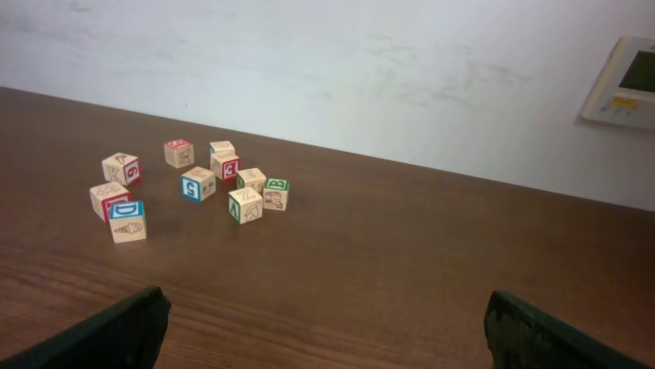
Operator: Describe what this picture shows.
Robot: Several wooden letter blocks sit on a dark brown wooden surface in front of a white wall, with two black gripper tips at the bottom edges and part of a pale device at the upper right.
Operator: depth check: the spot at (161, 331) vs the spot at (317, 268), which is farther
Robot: spot at (317, 268)
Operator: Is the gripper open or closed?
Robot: The gripper is open, with its two tips spread wide apart.
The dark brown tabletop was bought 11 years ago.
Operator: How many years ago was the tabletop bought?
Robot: The tabletop was bought 11 years ago.
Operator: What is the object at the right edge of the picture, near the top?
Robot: It is a pale device with a dark screen, only partly in view.
